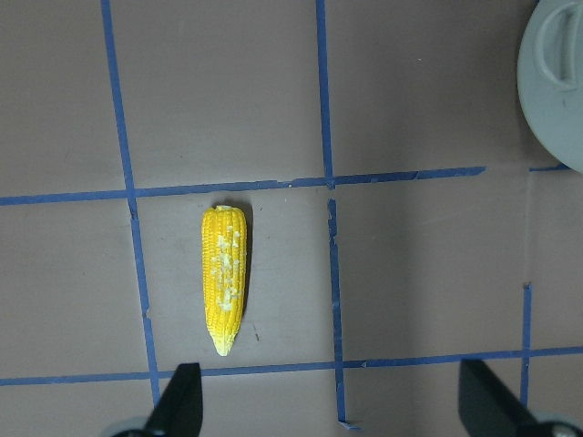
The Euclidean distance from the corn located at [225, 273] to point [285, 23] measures 0.29 metres.
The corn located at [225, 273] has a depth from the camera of 0.48 metres.
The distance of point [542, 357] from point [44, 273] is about 0.64 metres.
